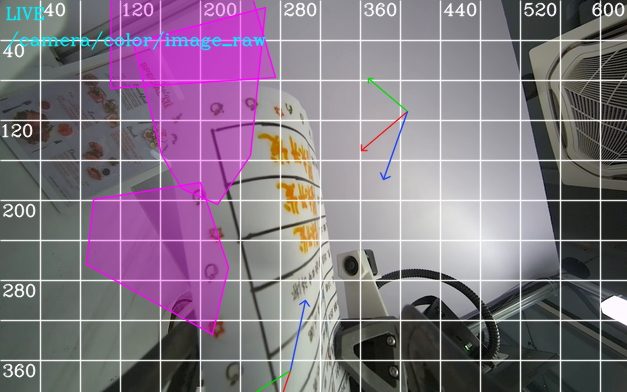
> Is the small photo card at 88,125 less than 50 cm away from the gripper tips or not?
yes
